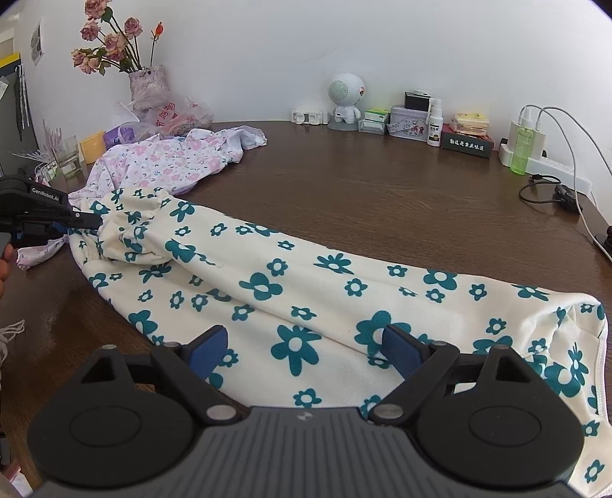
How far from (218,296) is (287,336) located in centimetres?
6.0

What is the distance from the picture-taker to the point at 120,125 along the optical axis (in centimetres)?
57.5

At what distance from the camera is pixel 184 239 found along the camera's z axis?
21.9 centimetres

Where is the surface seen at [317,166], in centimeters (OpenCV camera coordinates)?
(1.6, -13.7, 40.8)

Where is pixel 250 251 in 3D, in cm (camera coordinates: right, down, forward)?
(-3.9, -0.6, 19.9)

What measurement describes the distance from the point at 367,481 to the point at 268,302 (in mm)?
142

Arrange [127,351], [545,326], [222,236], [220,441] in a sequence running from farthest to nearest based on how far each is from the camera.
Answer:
1. [222,236]
2. [127,351]
3. [545,326]
4. [220,441]

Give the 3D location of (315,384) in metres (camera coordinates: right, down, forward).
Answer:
(0.005, 0.067, 0.143)

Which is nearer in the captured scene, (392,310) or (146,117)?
(392,310)

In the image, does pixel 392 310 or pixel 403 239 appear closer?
pixel 392 310

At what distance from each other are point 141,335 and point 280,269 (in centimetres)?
11.6

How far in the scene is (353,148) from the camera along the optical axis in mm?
475

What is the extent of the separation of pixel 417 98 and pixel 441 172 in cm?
21.8

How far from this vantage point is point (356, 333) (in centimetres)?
15.9

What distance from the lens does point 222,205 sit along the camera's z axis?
1.076ft

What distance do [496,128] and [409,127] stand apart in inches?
8.35

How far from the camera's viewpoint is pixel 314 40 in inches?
21.01

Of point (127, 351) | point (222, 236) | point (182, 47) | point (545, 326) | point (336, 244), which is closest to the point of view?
point (545, 326)

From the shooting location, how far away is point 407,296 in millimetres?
175

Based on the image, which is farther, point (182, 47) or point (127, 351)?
point (182, 47)

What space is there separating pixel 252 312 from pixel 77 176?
73.7 cm

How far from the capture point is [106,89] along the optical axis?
0.906m

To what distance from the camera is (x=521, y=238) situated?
0.818 feet
